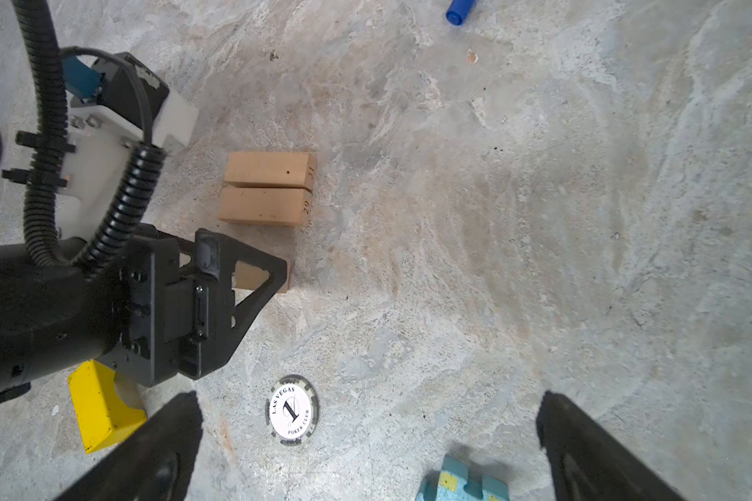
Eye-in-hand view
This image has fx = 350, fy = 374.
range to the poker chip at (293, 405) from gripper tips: 16.7 cm
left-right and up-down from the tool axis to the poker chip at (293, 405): 4.7 cm to the left; 12.7 cm down
